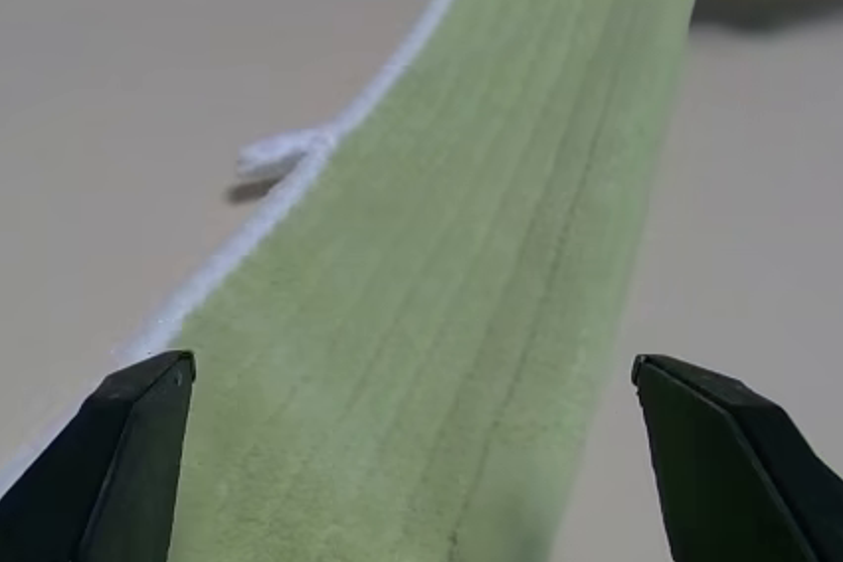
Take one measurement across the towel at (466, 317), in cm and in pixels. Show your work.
Actual size ≈ 12.3 cm
Endpoints: (219, 257), (611, 353)
Apparent size = √((611 - 219)² + (353 - 257)²) = 404 px
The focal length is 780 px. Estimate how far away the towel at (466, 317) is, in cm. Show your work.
Depth = focal length × actual size / apparent size = 780 × 12.3 / 404 = 23.7 cm
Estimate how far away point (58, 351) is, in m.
0.23
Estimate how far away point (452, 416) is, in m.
0.20
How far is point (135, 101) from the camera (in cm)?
34.9
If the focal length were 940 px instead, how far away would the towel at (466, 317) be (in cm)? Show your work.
Depth = focal length × actual size / apparent size = 940 × 12.3 / 404 = 28.6 cm
